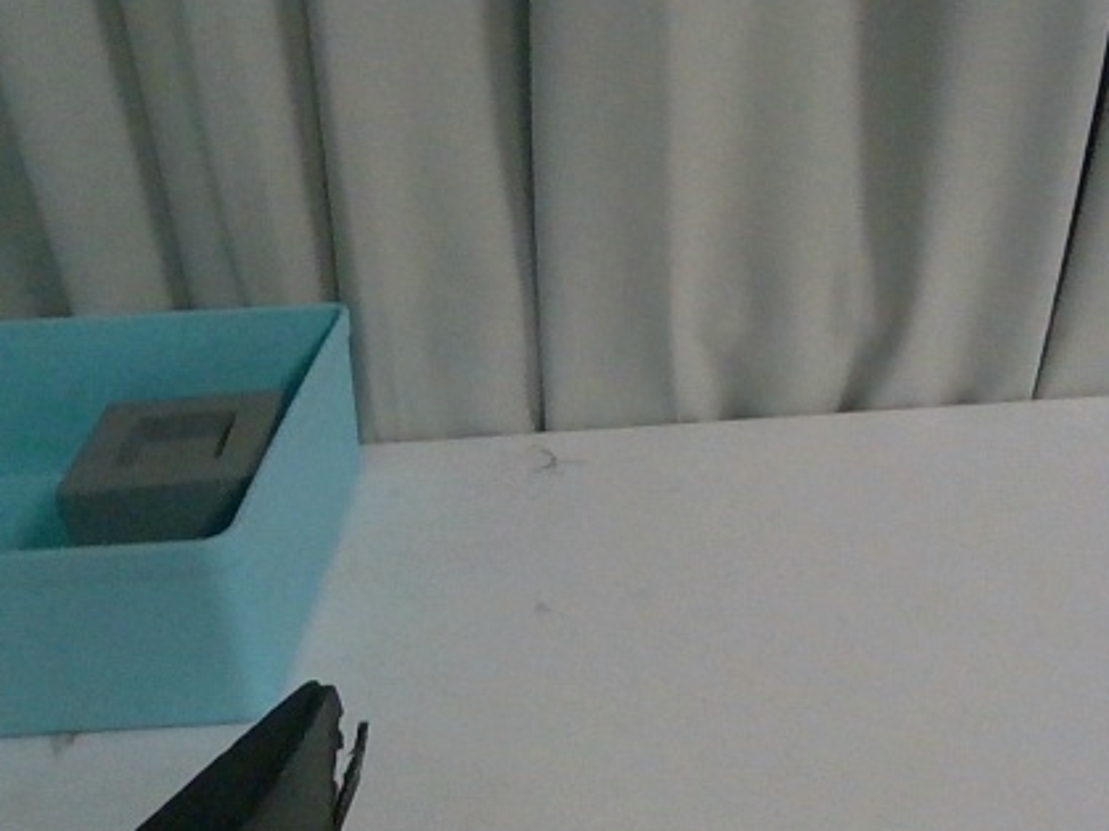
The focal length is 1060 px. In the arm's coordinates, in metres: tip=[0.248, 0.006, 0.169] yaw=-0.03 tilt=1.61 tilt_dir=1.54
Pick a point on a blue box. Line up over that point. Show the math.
Blue box: at (205, 615)
Where the gripper would land: below the image
Error right in the image ~ -0.190 m
Error up in the image ~ 0.264 m
Image right, in the arm's axes = (cos(yaw), sin(yaw)) = (cos(-0.03), sin(-0.03)) = (1.000, -0.030)
Image up, in the arm's axes = (-sin(yaw), cos(yaw)) = (0.030, 1.000)
Move = error right * image right + error up * image up = -0.190 * (1.000, -0.030) + 0.264 * (0.030, 1.000) = (-0.182, 0.270) m
New position = tip + move = (0.248, 0.006) + (-0.182, 0.270) = (0.066, 0.276) m
Length of the move = sqrt((-0.182)**2 + 0.270**2) = 0.326 m
Lined up already (within 0.02 m)? 0.326 >= 0.02, so no
